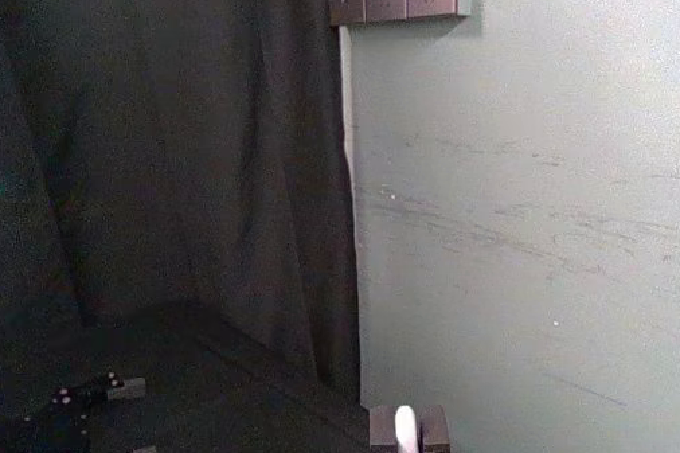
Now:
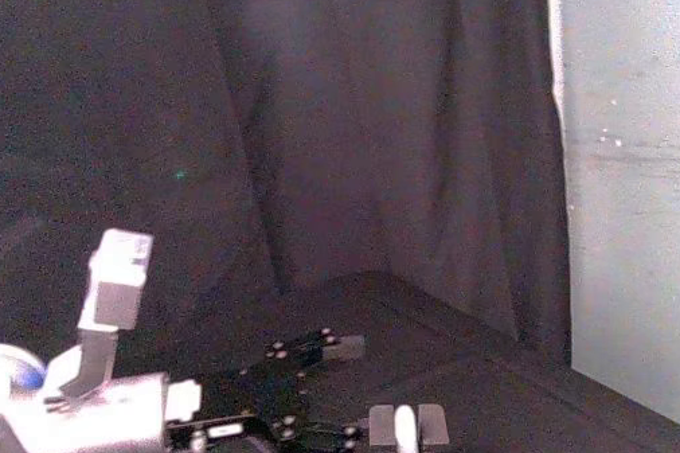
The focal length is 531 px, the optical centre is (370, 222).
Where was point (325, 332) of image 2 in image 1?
[111, 376]
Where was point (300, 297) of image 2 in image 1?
[105, 328]
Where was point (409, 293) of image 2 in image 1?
[211, 323]
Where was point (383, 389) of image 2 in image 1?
[173, 417]
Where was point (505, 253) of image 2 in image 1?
[304, 282]
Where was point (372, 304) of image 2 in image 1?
[175, 335]
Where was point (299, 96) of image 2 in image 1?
[107, 138]
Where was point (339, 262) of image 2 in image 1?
[147, 293]
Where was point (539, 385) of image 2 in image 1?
[305, 406]
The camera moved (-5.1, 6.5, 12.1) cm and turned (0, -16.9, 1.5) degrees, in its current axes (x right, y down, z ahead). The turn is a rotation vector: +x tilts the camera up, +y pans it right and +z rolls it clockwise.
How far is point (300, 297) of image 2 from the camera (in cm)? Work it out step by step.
Same point in image 1: (105, 328)
Lens distortion: small
Without the rotation = (105, 328) rotated by (0, 16.9, -1.5) degrees = (282, 323)
Parallax in y = 323 - 297 = 26 px
Pixels from centre = 323 - 222 = 101 px
Depth = (focal length · move down - pixels from centre · move ahead) / parallax = (531 · 6.5 - 101 · 12.1) / 26 = (3451.5 - 1222.1) / 26 = 2229.4 / 26 = 85.7 cm
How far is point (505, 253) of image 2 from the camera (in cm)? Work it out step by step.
Same point in image 1: (304, 282)
Lens distortion: small
Without the rotation = (304, 282) rotated by (0, 16.9, -1.5) degrees = (463, 282)
Parallax in x = 463 - 505 = -42 px
Pixels from centre = 463 - 370 = 93 px
Depth = (focal length · move right - pixels from centre · move ahead) / parallax = (531 · (-5.1) - 93 · 12.1) / (-42) = (-2708.1 - 1125.3) / (-42) = -3833.4 / (-42) = 91.3 cm
